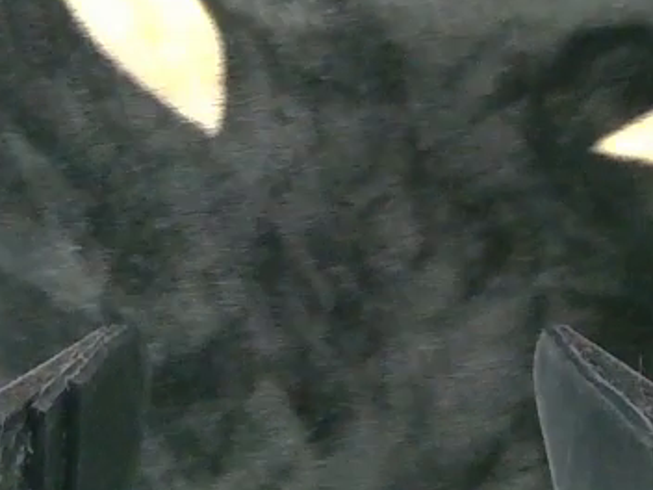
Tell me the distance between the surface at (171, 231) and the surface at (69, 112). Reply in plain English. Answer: The distance from the surface at (171, 231) to the surface at (69, 112) is 4.3 cm.
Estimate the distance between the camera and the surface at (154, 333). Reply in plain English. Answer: The distance from the camera to the surface at (154, 333) is 24.2 cm.
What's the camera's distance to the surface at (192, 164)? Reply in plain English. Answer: From the viewpoint of this photo, the surface at (192, 164) is 22.7 cm away.
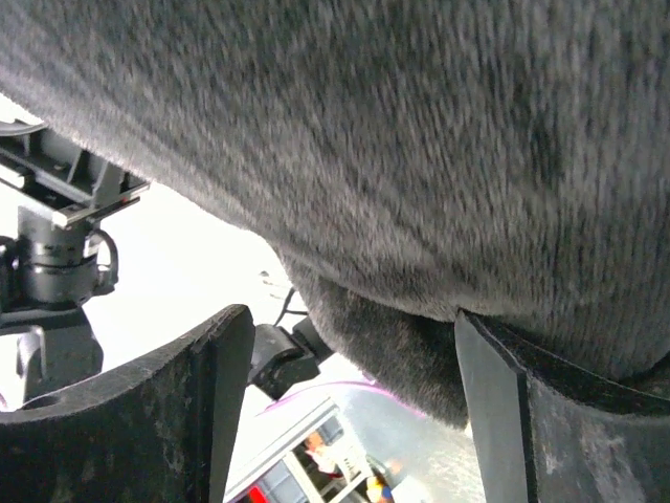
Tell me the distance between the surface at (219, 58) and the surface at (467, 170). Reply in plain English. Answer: The distance from the surface at (219, 58) to the surface at (467, 170) is 4.5 cm.
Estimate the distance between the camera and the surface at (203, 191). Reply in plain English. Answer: The distance from the camera to the surface at (203, 191) is 10.0 cm.
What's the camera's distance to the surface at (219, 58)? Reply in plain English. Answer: From the viewpoint of this photo, the surface at (219, 58) is 7.5 cm away.
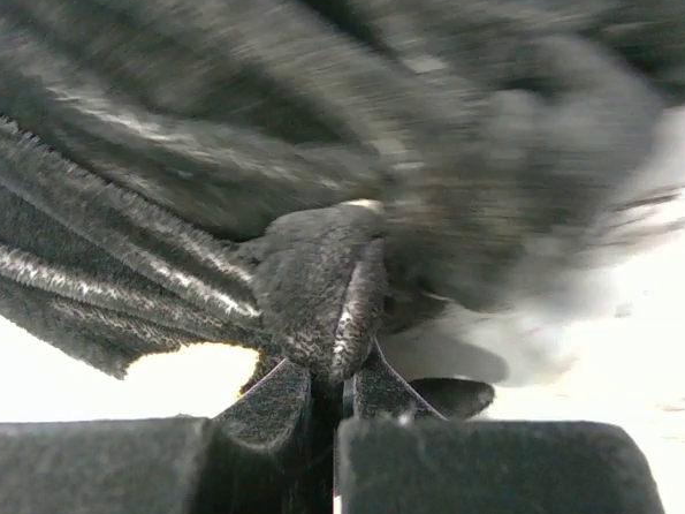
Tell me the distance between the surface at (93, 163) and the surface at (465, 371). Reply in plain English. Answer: The distance from the surface at (93, 163) to the surface at (465, 371) is 22.8 cm.
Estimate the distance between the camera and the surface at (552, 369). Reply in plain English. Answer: The distance from the camera to the surface at (552, 369) is 27.2 cm.
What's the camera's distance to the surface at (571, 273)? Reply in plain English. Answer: From the viewpoint of this photo, the surface at (571, 273) is 26.6 cm away.
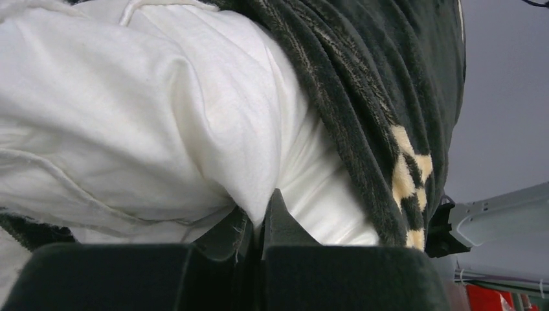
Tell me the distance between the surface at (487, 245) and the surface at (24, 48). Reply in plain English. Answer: The distance from the surface at (487, 245) to the surface at (24, 48) is 97.9 cm.
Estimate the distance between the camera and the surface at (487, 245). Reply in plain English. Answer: The distance from the camera to the surface at (487, 245) is 76.0 cm.
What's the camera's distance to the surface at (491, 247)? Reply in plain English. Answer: From the viewpoint of this photo, the surface at (491, 247) is 75.3 cm away.
